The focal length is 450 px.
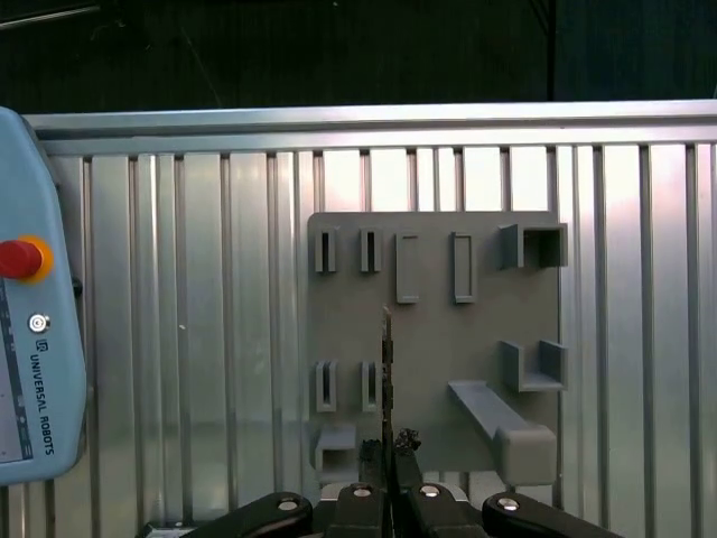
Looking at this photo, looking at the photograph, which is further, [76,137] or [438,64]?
[438,64]

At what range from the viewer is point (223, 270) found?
37.5cm

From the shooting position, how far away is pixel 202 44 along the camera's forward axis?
1152 mm

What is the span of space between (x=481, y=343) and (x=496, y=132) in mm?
178

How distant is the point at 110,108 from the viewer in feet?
3.78

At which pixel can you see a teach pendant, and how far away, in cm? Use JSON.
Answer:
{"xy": [35, 336], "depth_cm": 33.9}

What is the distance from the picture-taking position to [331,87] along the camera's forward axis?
115.7 cm

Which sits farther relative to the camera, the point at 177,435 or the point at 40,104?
the point at 40,104

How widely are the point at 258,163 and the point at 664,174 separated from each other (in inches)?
13.62

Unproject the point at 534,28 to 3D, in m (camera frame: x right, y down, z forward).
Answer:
(0.474, -0.656, 1.170)

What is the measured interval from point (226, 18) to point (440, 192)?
1.07m

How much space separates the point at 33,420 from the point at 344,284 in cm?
26.5

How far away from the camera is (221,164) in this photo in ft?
1.24

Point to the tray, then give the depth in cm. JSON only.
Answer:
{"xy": [436, 325], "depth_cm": 37.0}

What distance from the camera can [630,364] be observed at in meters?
0.37

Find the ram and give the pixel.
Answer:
[387, 371]

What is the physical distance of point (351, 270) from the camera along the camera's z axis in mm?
369

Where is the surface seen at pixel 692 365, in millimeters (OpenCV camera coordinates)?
(286, 78, 374)

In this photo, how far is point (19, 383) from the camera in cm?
34.4
